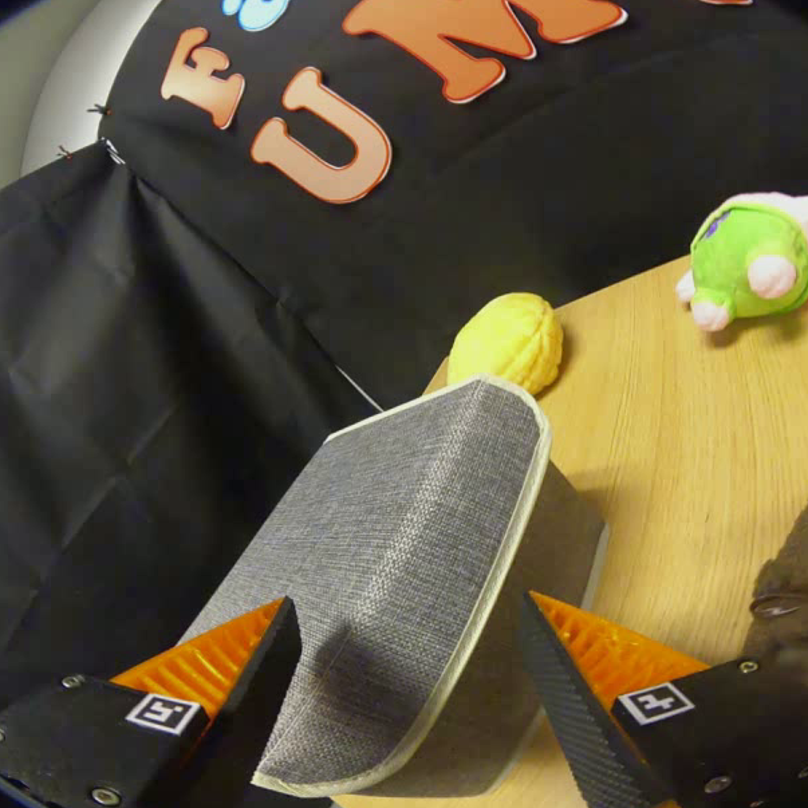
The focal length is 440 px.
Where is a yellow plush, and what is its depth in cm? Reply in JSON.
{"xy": [509, 335], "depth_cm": 49.5}
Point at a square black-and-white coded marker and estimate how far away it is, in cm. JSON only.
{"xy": [641, 704], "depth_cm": 6.4}
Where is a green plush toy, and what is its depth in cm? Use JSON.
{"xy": [748, 279], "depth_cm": 25.1}
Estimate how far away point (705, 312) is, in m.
0.319
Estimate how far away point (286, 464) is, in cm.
100.9
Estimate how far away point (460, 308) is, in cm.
86.9
